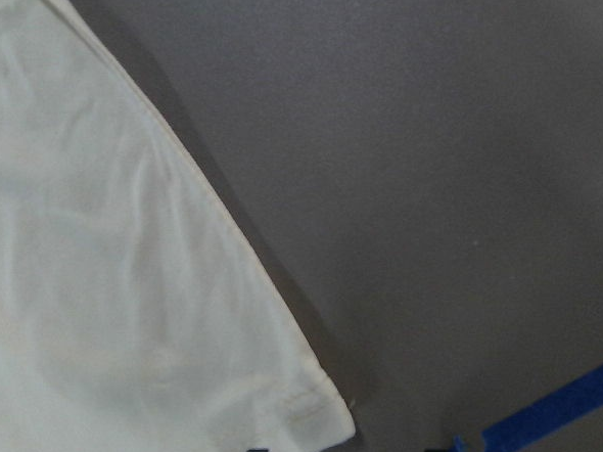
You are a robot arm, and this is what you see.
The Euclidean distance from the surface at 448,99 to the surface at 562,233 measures 5.7 cm.
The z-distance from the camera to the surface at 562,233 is 15.0 cm.
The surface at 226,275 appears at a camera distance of 17.4 cm.
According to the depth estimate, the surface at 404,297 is 16.1 cm from the camera.
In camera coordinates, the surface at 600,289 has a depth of 14.7 cm.
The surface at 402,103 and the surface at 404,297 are 6.7 cm apart.
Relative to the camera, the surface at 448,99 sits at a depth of 16.0 cm.
